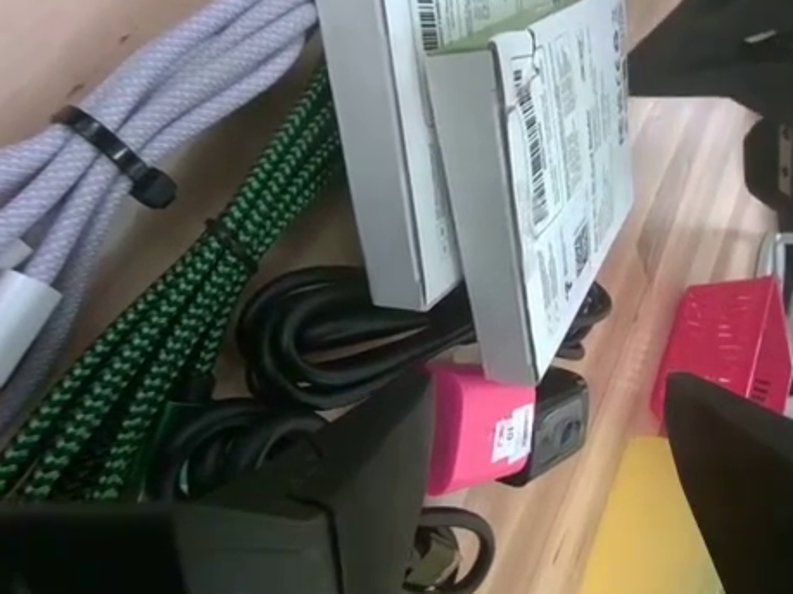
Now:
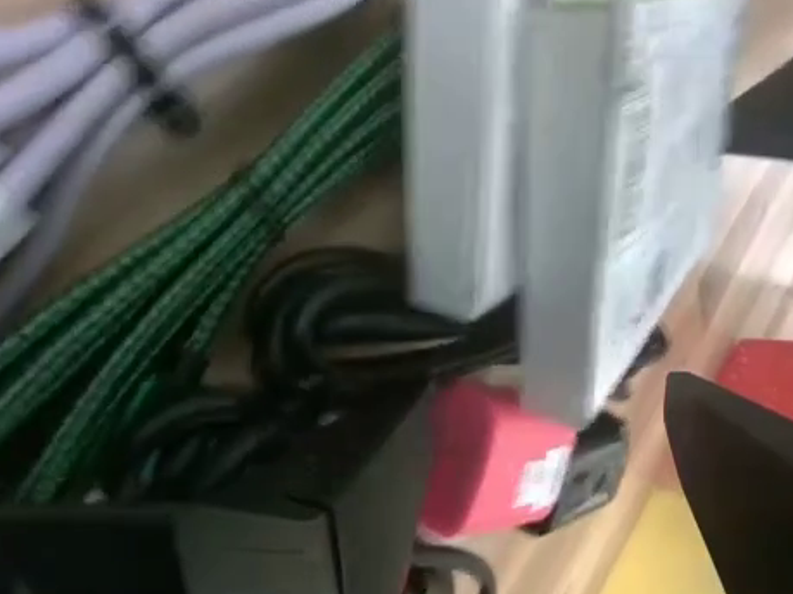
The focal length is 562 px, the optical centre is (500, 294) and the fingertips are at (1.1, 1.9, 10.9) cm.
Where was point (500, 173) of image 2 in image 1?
[429, 188]
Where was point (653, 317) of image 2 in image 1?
[587, 281]
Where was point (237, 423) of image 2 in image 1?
[248, 427]
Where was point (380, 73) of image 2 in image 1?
[313, 120]
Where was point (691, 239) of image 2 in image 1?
[612, 206]
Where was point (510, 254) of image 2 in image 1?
[449, 250]
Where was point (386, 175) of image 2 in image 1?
[335, 197]
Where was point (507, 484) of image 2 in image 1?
[481, 444]
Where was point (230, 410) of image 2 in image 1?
[241, 416]
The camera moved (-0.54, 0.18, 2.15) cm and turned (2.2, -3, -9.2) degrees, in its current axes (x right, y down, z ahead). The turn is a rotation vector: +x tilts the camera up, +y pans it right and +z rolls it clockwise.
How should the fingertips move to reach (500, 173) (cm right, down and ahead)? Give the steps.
Same point in image 1: (429, 188)
Lens distortion: small
With the camera's turn undone = (429, 188) rotated by (-2.2, 3, 9.2) degrees = (475, 203)
Parallax in y = 203 - 173 = 30 px
Pixels from centre = 203 - 294 = -91 px
Depth = (focal length * move down - pixels from centre * move ahead) / parallax = (562 * 0.18 - (-91) * 2.15) / 30 = (101.16 - (-195.65)) / 30 = 296.81 / 30 = 9.9 cm
Right of the camera = (x - centre x) * depth / focal length = (500 - 500) * 9.9 / 562 = 0.0 cm
Down from the camera = (y - centre y) * depth / focal length = (173 - 294) * 9.9 / 562 = -2.1 cm
From the fingertips = (right, down, depth) - fingertips = (0.0, -2.1, 9.9) - (1.1, 1.9, 10.9) = (-1.1, -4.0, -1.0) cm
Would the fingertips close on that exact spot? no
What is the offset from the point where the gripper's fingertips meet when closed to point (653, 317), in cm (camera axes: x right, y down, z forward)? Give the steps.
Same point in image 1: (587, 281)
Lens distortion: small
With the camera's turn undone = (587, 281) rotated by (-2.2, 3, 9.2) degrees = (617, 319)
Parallax in x = 617 - 653 = -36 px
Pixels from centre = 617 - 500 = 117 px
Depth = (focal length * move right - pixels from centre * move ahead) / parallax = (562 * (-0.54) - 117 * 2.15) / (-36) = (-303.48 - 251.55) / (-36) = -555.03 / (-36) = 15.4 cm
Right of the camera = (x - centre x) * depth / focal length = (653 - 500) * 15.4 / 562 = 4.2 cm
Down from the camera = (y - centre y) * depth / focal length = (317 - 294) * 15.4 / 562 = 0.6 cm
From the fingertips = (right, down, depth) - fingertips = (4.2, 0.6, 15.4) - (1.1, 1.9, 10.9) = (3.1, -1.3, 4.5) cm
Would the fingertips close on that exact spot? no
